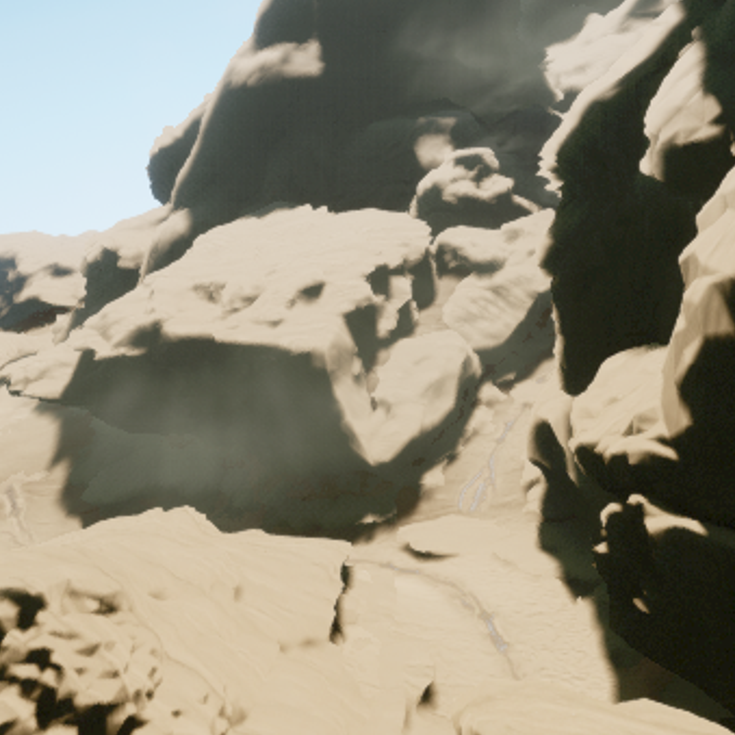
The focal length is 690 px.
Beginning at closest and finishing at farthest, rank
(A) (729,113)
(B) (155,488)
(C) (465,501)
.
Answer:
(A) (729,113) → (C) (465,501) → (B) (155,488)

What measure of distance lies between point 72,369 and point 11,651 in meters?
40.2

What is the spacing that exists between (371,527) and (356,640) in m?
12.1

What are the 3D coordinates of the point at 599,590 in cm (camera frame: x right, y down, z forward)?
(897, 856, 3236)

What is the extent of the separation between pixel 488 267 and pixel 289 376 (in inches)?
736

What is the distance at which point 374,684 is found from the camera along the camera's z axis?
28.4 metres

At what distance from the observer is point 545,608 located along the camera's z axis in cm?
3311

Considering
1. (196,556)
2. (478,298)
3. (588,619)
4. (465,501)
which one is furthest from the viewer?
(478,298)

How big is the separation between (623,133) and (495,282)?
2693cm

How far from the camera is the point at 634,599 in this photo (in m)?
19.2

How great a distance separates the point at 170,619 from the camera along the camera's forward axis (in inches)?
923

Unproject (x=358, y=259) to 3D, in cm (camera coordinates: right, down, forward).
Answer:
(-85, -846, 5269)

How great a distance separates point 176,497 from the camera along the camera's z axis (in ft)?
191

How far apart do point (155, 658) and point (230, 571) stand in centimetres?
656

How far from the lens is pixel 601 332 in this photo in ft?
96.6

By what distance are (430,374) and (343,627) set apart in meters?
19.4

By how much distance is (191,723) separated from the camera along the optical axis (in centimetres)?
2067

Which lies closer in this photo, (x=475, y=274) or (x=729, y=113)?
(x=729, y=113)

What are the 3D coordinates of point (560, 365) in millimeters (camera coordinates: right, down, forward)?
(8604, -474, 34596)

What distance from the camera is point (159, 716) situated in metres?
20.3

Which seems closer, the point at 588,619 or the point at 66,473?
the point at 588,619

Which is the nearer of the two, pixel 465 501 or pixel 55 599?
pixel 55 599

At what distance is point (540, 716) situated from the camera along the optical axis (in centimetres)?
1176
